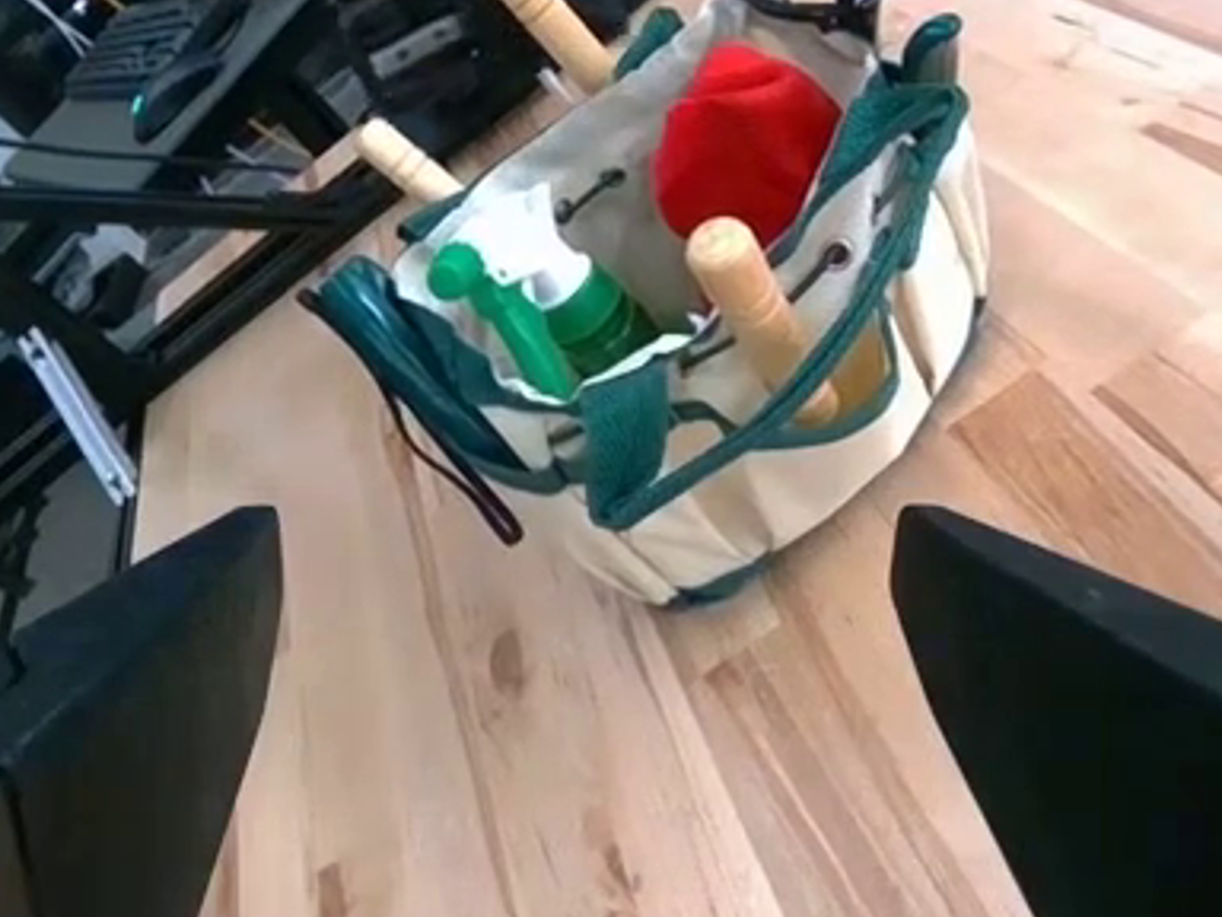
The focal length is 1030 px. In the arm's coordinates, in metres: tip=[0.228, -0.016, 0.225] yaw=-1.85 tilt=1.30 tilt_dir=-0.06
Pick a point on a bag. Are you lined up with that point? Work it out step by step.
Bag: pixel (657, 476)
Spot straight below the gripper: below the picture
Error right in the picture ≈ -0.054 m
Error up in the picture ≈ 0.135 m
Picture right, in the arm's axes = (cos(yaw), sin(yaw)) = (cos(-1.85), sin(-1.85)) = (-0.276, -0.961)
Picture up, in the arm's axes = (-sin(yaw), cos(yaw)) = (0.961, -0.276)
Move = error right * picture right + error up * picture up = -0.054 * (-0.276, -0.961) + 0.135 * (0.961, -0.276) = (0.145, 0.015) m
Target = tip + move = (0.228, -0.016) + (0.145, 0.015) = (0.373, -0.001) m
Length of the move = sqrt(0.145^2 + 0.015^2) = 0.146 m
Lined up (within 0.02 m)? 0.146 >= 0.02, so no
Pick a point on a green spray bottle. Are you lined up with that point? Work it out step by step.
Green spray bottle: pixel (548, 300)
Spot straight below the gripper: below the picture
Error right in the picture ≈ -0.077 m
Error up in the picture ≈ 0.217 m
Picture right, in the arm's axes = (cos(yaw), sin(yaw)) = (cos(-1.85), sin(-1.85)) = (-0.276, -0.961)
Picture up, in the arm's axes = (-sin(yaw), cos(yaw)) = (0.961, -0.276)
Move = error right * picture right + error up * picture up = -0.077 * (-0.276, -0.961) + 0.217 * (0.961, -0.276) = (0.230, 0.014) m
Target = tip + move = (0.228, -0.016) + (0.230, 0.014) = (0.458, -0.002) m
Length of the move = sqrt(0.230^2 + 0.014^2) = 0.230 m
Lined up (within 0.02 m)? 0.230 >= 0.02, so no
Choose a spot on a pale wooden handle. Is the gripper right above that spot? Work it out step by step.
Pale wooden handle: pixel (386, 148)
Spot straight below the gripper: below the picture
Error right in the picture ≈ -0.123 m
Error up in the picture ≈ 0.309 m
Picture right, in the arm's axes = (cos(yaw), sin(yaw)) = (cos(-1.85), sin(-1.85)) = (-0.276, -0.961)
Picture up, in the arm's axes = (-sin(yaw), cos(yaw)) = (0.961, -0.276)
Move = error right * picture right + error up * picture up = -0.123 * (-0.276, -0.961) + 0.309 * (0.961, -0.276) = (0.331, 0.033) m
Target = tip + move = (0.228, -0.016) + (0.331, 0.033) = (0.559, 0.017) m
Length of the move = sqrt(0.331^2 + 0.033^2) = 0.333 m
Lined up (within 0.02 m)? 0.333 >= 0.02, so no
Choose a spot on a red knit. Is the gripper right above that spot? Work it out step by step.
Red knit: pixel (755, 116)
Spot straight below the gripper: below the picture
Error right in the picture ≈ 0.016 m
Error up in the picture ≈ 0.206 m
Picture right, in the arm's axes = (cos(yaw), sin(yaw)) = (cos(-1.85), sin(-1.85)) = (-0.276, -0.961)
Picture up, in the arm's axes = (-sin(yaw), cos(yaw)) = (0.961, -0.276)
Move = error right * picture right + error up * picture up = 0.016 * (-0.276, -0.961) + 0.206 * (0.961, -0.276) = (0.194, -0.072) m
Target = tip + move = (0.228, -0.016) + (0.194, -0.072) = (0.422, -0.088) m
Length of the move = sqrt(0.194^2 + (-0.072)^2) = 0.207 m
Lined up (within 0.02 m)? 0.207 >= 0.02, so no
